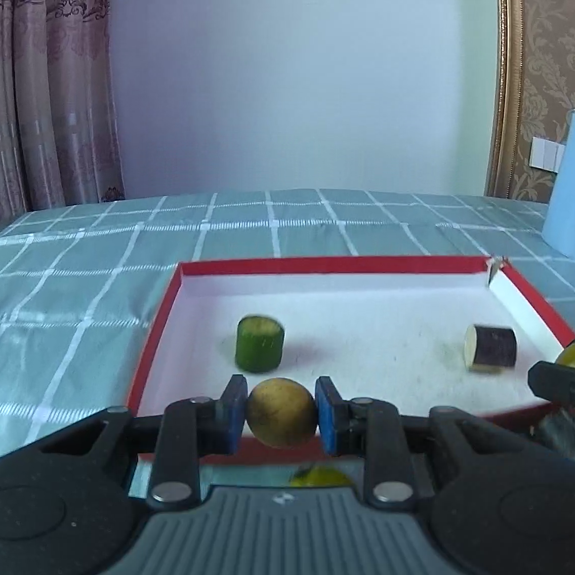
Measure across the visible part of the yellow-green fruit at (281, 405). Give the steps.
True span ≈ 2.6 cm
Endpoints: (281, 377), (281, 447)
Span in pixels = 447 − 377 = 70 px
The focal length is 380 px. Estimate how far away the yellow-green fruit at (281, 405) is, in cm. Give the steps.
Distance = focal length × true span / span in pixels = 380 × 2.6 / 70 = 14.1 cm
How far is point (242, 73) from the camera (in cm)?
99.2
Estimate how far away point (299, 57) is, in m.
0.944
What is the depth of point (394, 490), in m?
0.060
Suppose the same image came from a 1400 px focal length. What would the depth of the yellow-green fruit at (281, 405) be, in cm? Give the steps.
Distance = focal length × true span / span in pixels = 1400 × 2.6 / 70 = 52.0 cm
